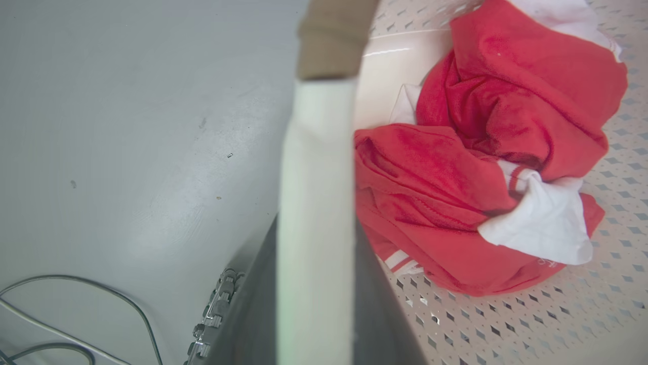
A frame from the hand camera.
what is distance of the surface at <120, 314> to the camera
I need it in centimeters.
41.9
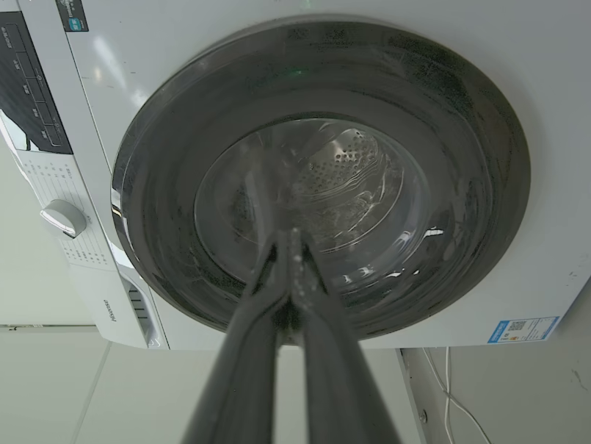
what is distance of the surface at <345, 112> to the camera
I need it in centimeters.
37.5
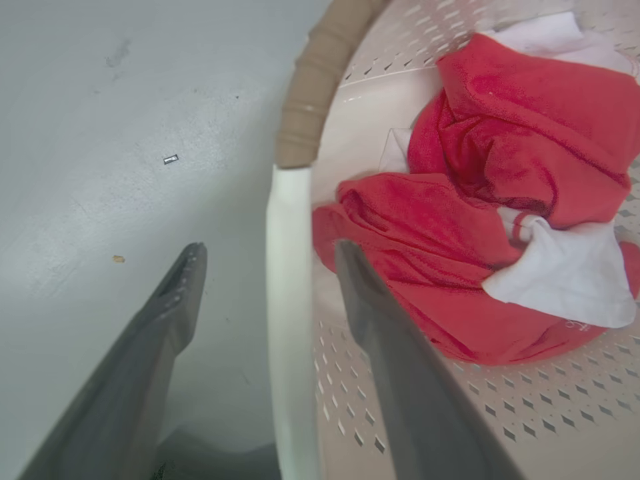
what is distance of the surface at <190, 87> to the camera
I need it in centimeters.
20.6
